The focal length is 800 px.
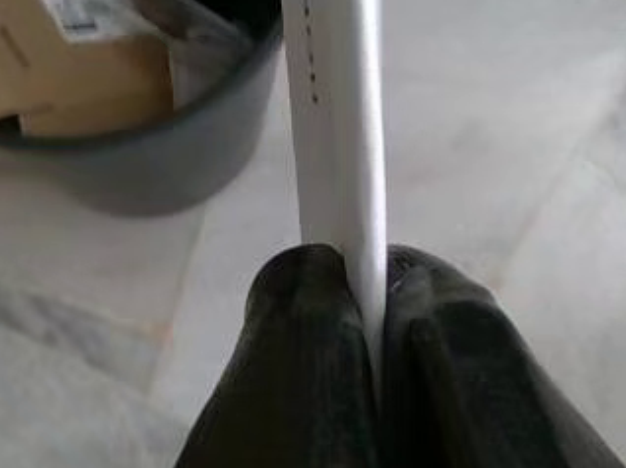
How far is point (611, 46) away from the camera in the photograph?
0.802 meters

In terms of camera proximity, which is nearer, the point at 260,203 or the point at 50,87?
the point at 50,87

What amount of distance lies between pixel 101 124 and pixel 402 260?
0.528m

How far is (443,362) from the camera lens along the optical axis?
6.9cm

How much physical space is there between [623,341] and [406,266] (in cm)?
72.5

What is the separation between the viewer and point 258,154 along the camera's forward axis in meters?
0.741

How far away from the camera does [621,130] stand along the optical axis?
0.787 meters

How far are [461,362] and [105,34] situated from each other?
23.88 inches

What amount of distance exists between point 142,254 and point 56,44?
0.213 metres

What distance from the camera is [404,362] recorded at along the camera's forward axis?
74 millimetres

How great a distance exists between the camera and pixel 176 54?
64.4 centimetres

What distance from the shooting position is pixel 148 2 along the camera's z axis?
65.8 centimetres

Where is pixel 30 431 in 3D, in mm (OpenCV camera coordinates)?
(-246, 172, 680)

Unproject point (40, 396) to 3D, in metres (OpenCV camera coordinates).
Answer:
(-0.239, 0.142, 0.687)

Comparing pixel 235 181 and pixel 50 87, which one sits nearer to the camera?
pixel 50 87

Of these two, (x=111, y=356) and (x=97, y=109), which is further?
(x=111, y=356)

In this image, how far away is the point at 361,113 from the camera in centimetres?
8.0

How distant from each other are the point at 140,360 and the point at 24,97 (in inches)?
10.69

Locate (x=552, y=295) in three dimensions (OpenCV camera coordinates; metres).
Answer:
(0.214, 0.055, 0.750)

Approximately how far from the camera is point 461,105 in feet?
2.537

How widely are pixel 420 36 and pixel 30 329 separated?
457 millimetres
